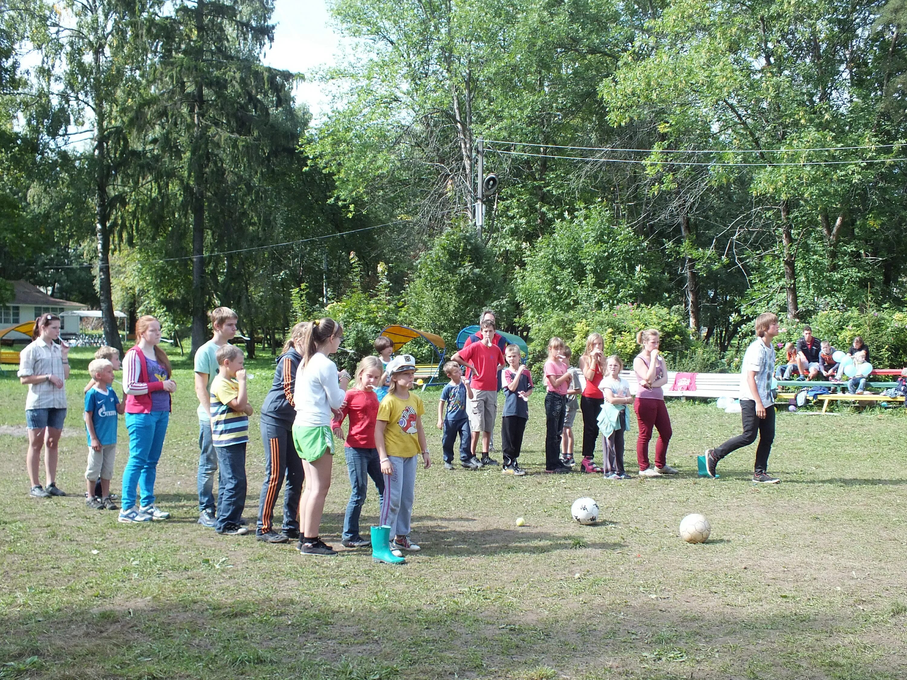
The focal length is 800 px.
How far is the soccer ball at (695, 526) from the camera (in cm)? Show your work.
Edges: (679, 528), (710, 528)
True span ≈ 25.0 cm
Apparent span = 710 - 679 = 31 px
Depth = focal length * true span / apparent span = 800 * 25.0 / 31 = 645.2 cm
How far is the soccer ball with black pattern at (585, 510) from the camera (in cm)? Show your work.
Edges: (571, 511), (598, 511)
True span ≈ 24.4 cm
Apparent span = 598 - 571 = 27 px
Depth = focal length * true span / apparent span = 800 * 24.4 / 27 = 723.0 cm
